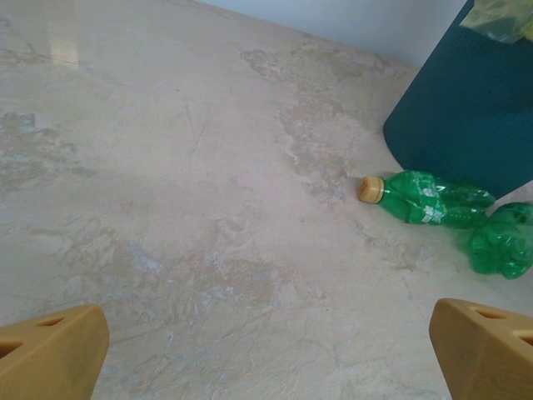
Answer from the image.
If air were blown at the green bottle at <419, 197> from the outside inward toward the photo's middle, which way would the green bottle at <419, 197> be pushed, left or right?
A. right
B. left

B

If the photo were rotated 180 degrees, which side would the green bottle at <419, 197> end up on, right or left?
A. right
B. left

B

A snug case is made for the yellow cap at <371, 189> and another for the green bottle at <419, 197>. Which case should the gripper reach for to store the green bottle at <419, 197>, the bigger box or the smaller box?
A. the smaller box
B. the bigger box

B

